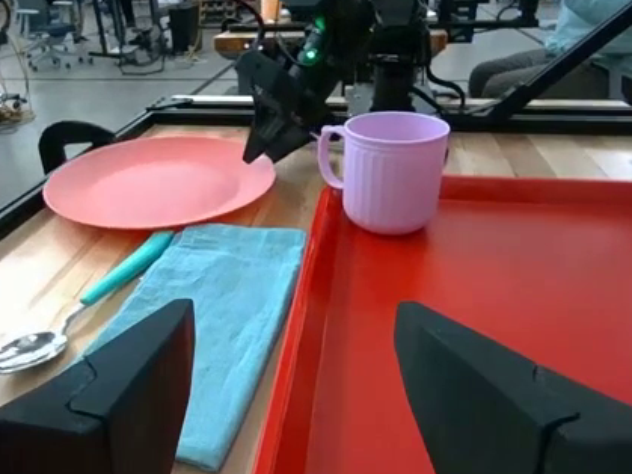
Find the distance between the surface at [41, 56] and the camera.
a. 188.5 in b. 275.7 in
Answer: a
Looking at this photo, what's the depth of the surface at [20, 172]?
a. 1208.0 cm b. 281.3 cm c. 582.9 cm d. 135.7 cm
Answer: b
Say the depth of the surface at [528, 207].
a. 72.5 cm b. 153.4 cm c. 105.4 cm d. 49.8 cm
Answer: d
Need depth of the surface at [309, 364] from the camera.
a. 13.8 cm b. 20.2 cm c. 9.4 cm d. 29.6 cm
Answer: d
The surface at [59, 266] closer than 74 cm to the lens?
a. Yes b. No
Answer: a
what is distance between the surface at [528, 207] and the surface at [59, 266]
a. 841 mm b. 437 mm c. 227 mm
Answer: b
